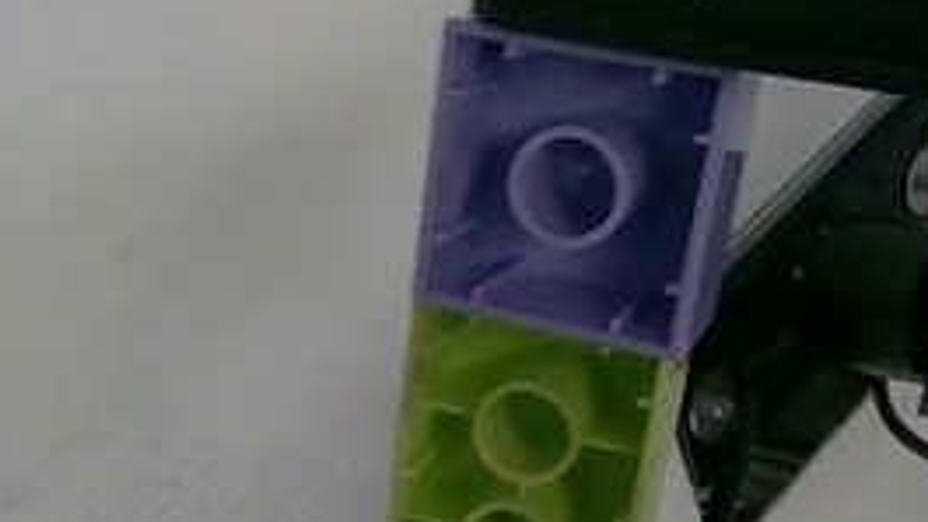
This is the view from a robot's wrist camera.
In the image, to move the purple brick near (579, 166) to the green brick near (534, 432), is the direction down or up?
down

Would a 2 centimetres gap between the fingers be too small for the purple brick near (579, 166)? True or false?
true

